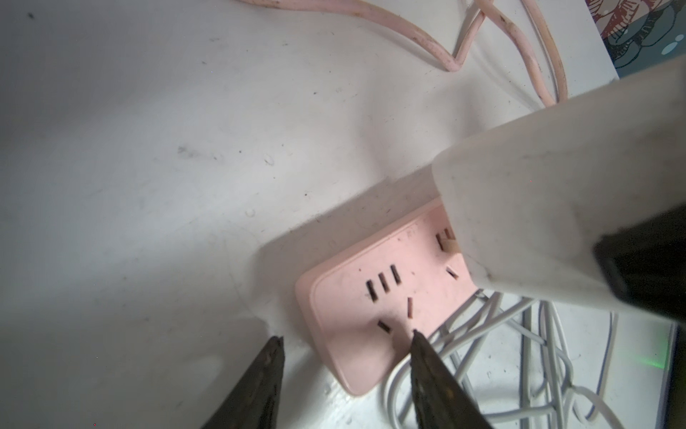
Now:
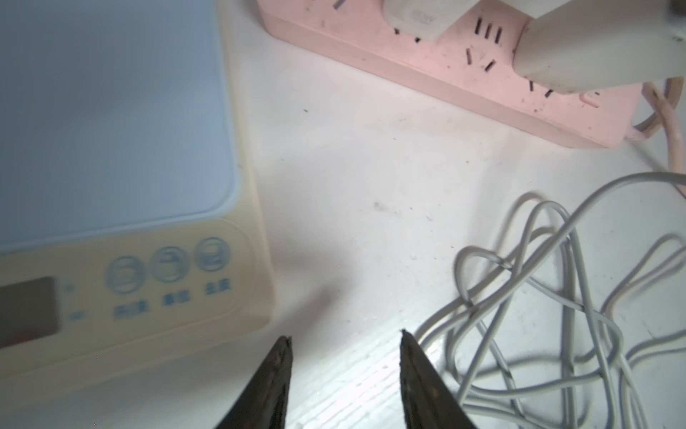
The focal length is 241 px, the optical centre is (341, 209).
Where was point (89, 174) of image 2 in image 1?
out of view
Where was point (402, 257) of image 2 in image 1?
[236, 216]
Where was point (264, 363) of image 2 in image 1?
on the gripper
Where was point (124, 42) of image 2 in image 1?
out of view
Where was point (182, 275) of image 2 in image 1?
out of view
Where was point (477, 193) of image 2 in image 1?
[335, 128]
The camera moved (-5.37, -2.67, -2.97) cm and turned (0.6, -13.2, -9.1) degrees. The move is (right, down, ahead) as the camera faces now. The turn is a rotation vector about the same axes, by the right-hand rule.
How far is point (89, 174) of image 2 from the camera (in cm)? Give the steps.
In image 1: out of view, so can't triangulate
Estimated depth ≈ 8.0 cm
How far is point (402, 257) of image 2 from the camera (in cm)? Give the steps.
In image 1: (236, 216)
Lens distortion: small
Without the rotation = (236, 216) rotated by (-0.6, 13.2, 9.1) degrees = (297, 207)
Shift in x = 297 - 402 = -105 px
Pixels from centre = 297 - 341 = -44 px
Depth = (focal length × move right - pixels from centre × move ahead) / shift = (241 × (-5.37) - (-44) × (-2.97)) / (-105) = (-1294.17 - 130.68) / (-105) = -1424.85 / (-105) = 13.6 cm
